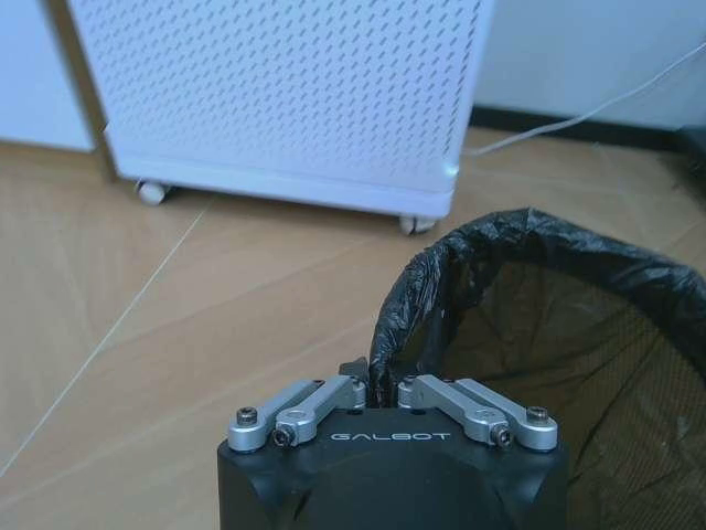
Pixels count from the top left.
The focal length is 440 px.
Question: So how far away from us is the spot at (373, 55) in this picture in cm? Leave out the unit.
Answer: 55.0

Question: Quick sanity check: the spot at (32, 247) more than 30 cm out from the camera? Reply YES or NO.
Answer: YES

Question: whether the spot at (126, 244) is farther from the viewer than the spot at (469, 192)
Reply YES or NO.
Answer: NO

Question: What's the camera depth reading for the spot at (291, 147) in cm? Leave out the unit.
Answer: 64.9

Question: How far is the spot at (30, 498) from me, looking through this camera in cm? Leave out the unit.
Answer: 40.6

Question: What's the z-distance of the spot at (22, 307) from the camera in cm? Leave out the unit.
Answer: 57.8

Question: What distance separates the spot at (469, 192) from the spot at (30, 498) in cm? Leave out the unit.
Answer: 79.9

